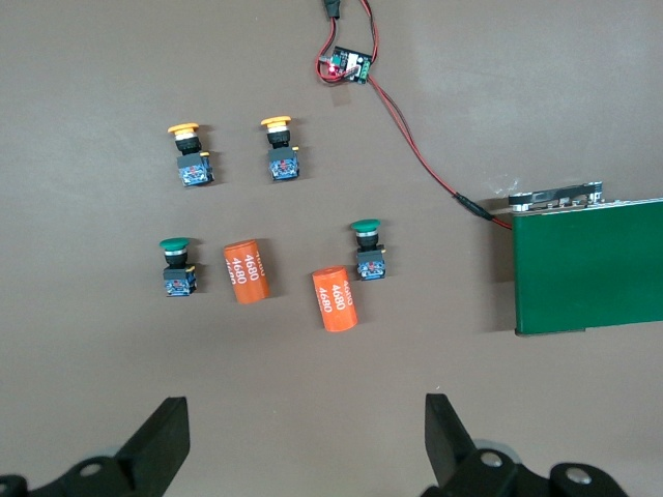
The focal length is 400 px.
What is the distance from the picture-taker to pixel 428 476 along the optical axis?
2.033 ft

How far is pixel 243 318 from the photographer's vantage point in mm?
585

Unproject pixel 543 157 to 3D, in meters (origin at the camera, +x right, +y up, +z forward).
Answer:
(0.272, 0.124, 0.521)

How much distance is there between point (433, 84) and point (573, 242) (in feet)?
0.85

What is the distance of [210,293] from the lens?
0.58 meters

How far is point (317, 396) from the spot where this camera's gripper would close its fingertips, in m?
0.46

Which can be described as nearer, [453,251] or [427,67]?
[427,67]

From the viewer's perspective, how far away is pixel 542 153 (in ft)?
1.71

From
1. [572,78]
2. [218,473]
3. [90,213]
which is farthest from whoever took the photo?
[218,473]

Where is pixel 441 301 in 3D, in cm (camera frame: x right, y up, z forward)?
(15.1, -6.9, 56.5)

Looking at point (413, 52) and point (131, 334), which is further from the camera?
point (131, 334)

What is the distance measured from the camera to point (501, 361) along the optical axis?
1.895 feet

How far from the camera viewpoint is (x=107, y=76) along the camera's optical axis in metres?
0.53

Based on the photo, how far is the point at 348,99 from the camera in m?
0.52

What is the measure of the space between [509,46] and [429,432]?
51.4 centimetres

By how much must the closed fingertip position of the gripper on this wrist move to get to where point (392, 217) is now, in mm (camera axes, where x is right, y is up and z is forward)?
(88, 110, 382)

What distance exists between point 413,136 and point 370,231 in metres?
0.14

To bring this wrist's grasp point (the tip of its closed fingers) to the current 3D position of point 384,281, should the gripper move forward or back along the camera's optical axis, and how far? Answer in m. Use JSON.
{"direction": "forward", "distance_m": 0.400}

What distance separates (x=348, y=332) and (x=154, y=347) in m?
0.29

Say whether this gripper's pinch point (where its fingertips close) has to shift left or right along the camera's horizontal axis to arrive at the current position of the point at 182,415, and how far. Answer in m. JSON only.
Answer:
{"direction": "left", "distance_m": 0.045}

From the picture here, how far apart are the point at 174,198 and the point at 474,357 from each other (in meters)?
0.48

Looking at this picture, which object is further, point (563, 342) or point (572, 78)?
point (563, 342)

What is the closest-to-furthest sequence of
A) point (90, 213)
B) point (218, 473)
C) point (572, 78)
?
1. point (572, 78)
2. point (90, 213)
3. point (218, 473)

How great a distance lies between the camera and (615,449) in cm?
59.8

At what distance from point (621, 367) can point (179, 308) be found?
64.4 cm

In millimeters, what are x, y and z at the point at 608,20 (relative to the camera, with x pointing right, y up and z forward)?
(335, 285, 487)

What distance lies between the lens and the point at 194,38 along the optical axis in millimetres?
513
